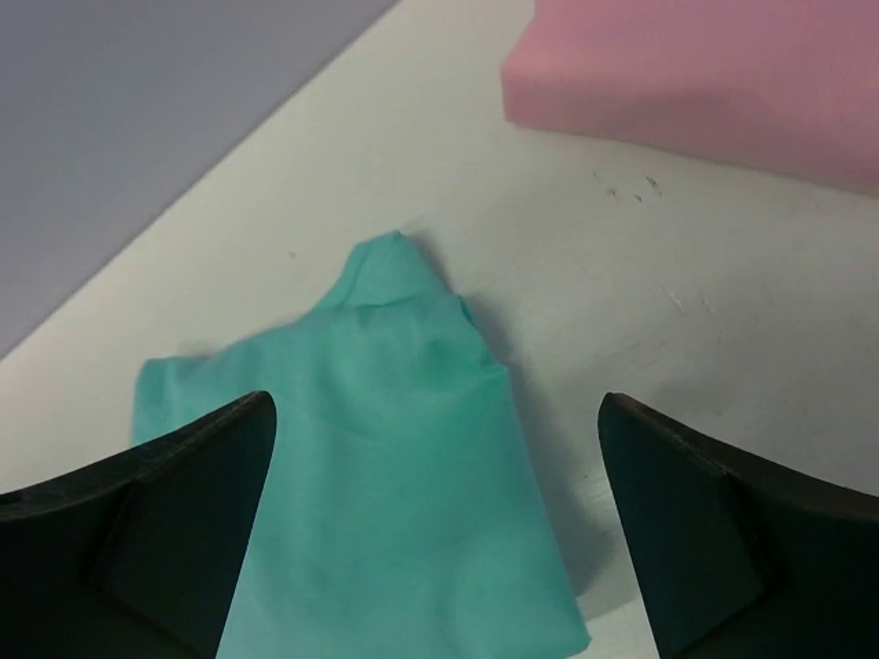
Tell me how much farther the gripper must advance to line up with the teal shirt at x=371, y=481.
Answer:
21 mm
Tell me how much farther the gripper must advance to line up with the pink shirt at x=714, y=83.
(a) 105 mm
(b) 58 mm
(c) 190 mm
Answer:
a
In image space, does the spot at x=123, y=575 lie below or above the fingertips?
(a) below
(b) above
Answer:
a
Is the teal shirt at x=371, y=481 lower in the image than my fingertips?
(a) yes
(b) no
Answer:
a
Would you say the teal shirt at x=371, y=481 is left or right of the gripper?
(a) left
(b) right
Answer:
a
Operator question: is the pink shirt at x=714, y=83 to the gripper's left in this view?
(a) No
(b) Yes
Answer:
a
